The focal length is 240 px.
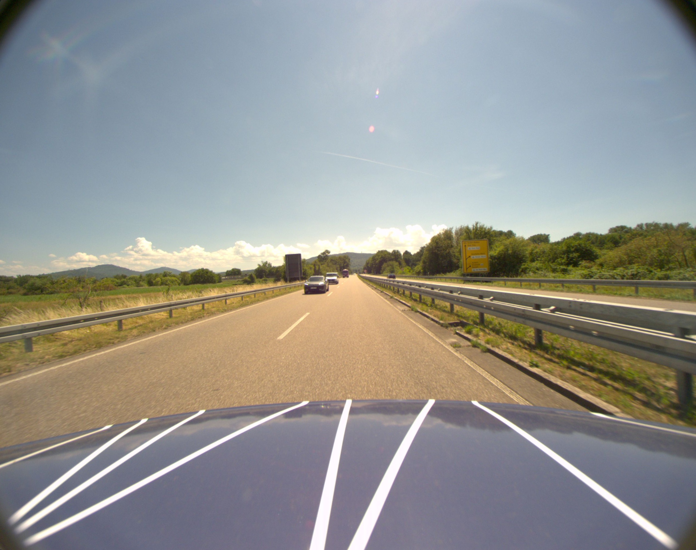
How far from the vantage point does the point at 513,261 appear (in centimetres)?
2899

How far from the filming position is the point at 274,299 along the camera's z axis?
18.1 meters

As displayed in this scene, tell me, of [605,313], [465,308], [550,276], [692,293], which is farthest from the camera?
[550,276]

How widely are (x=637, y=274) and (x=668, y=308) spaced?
7711 millimetres

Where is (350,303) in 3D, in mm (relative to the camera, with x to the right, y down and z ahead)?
(34, 1430, 13849)

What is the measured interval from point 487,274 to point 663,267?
1556cm

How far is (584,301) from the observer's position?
12.2m

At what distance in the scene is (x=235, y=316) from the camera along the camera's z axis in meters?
11.1

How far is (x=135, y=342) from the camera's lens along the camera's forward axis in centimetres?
673

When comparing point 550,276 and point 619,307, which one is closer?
point 619,307

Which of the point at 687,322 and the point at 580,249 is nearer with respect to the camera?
the point at 687,322

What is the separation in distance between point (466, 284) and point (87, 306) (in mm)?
33369

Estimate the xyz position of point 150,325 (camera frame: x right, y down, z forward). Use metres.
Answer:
(-6.81, 1.63, 8.37)

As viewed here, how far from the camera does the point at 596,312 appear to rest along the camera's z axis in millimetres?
9155

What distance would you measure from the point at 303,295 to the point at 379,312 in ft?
36.1

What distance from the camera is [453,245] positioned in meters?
52.6

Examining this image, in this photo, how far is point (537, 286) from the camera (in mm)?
20277

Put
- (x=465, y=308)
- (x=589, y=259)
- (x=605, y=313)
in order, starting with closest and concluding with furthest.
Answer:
(x=465, y=308)
(x=605, y=313)
(x=589, y=259)

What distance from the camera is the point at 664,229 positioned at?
17.6 m

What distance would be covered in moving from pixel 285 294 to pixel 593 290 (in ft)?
73.0

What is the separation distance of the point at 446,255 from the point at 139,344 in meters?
48.6

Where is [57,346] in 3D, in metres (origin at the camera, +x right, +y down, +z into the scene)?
(-8.35, 1.97, 6.98)

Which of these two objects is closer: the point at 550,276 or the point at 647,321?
the point at 647,321
